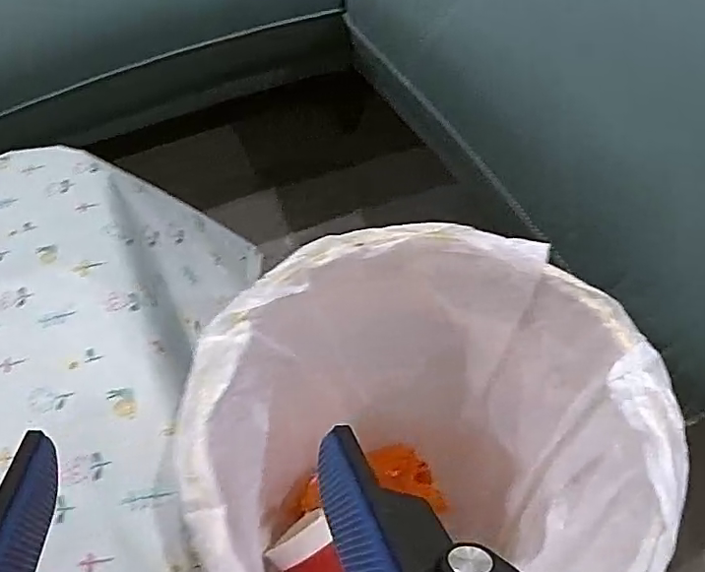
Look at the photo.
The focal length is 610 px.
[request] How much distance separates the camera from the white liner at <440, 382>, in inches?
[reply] approximately 17.1 in
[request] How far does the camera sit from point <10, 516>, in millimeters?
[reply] approximately 81 mm
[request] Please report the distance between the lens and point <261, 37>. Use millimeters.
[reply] approximately 850 mm
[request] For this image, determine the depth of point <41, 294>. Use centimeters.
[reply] approximately 35.1 cm
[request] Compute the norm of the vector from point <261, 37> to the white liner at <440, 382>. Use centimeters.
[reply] approximately 63.0 cm
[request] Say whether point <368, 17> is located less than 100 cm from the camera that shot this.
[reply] yes
